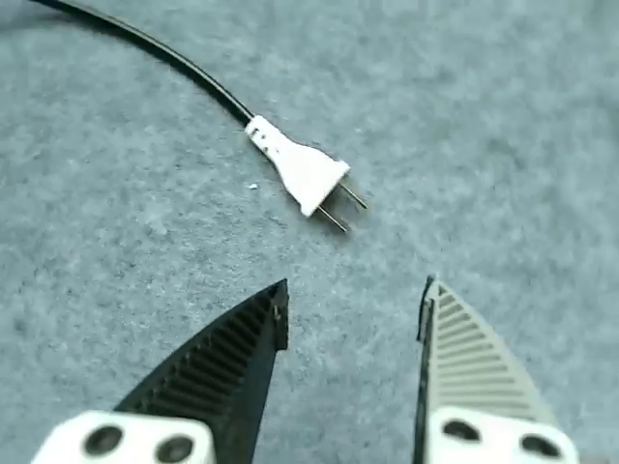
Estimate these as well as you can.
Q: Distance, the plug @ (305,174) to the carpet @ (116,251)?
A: 9.1 cm.
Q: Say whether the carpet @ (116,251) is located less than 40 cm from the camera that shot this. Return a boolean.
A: True
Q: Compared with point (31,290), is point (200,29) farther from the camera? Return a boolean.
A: False
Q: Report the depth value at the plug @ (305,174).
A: 16.2 cm.
